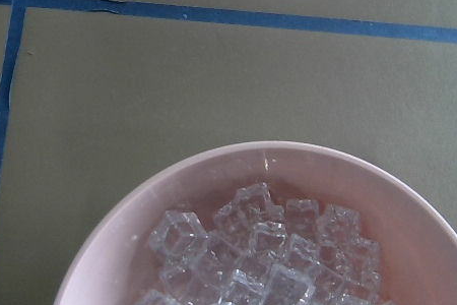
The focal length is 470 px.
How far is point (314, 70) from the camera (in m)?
0.321
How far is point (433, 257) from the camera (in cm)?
23.1
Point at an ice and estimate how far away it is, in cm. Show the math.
Pixel: (179, 237)
Edge pixels: (151, 233), (206, 239)
Span in pixels = √((206 − 151)² + (239 − 233)²) = 55 px
Real span ≈ 3.1 cm
Distance = focal length × real span ÷ span in pixels = 470 × 3.1 ÷ 55 = 26.5 cm
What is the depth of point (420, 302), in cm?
25.2
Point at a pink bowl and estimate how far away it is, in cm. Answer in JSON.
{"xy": [432, 276], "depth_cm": 23.7}
